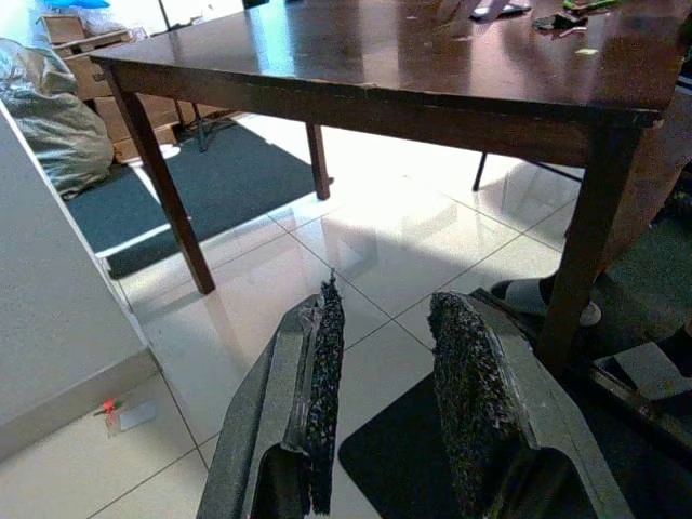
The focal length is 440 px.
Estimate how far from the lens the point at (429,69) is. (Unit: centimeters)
55.6cm
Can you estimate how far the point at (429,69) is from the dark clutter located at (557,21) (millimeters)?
269mm
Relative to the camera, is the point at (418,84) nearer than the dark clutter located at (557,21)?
yes
